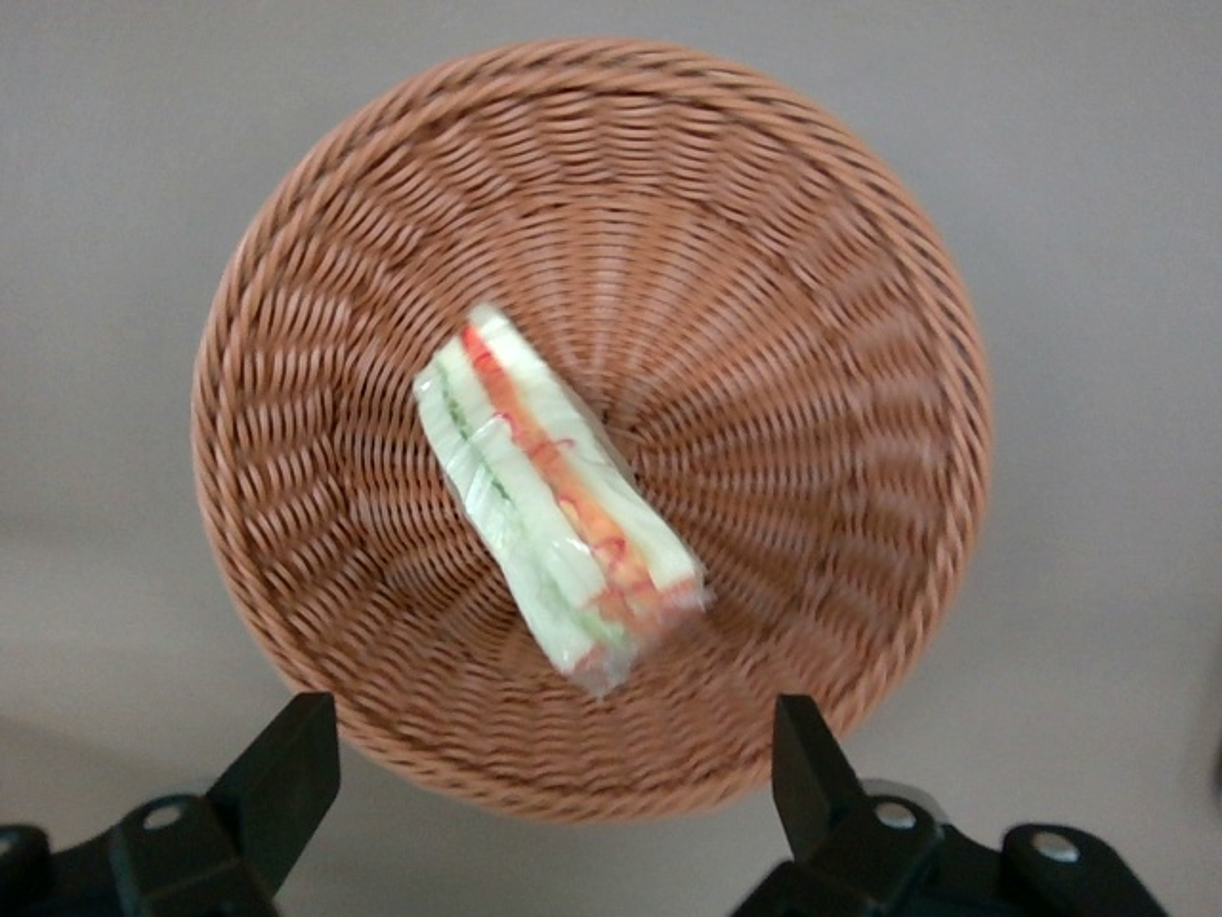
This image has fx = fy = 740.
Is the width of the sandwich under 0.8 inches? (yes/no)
No.
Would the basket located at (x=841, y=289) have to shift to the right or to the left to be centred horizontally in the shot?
left
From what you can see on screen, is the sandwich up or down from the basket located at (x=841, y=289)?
down
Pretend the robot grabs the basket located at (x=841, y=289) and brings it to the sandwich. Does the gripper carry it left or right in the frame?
left
